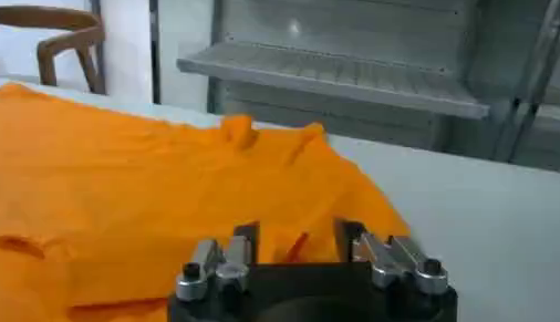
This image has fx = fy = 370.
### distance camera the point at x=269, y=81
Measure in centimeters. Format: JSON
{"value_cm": 107.4}

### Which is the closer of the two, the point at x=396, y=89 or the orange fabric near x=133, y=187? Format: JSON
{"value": "orange fabric near x=133, y=187"}

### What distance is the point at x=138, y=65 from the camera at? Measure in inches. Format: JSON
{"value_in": 72.0}

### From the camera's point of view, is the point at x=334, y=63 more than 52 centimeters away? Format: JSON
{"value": true}

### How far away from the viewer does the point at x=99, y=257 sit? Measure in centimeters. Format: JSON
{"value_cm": 24.4}

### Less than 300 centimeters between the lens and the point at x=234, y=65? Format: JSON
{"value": true}

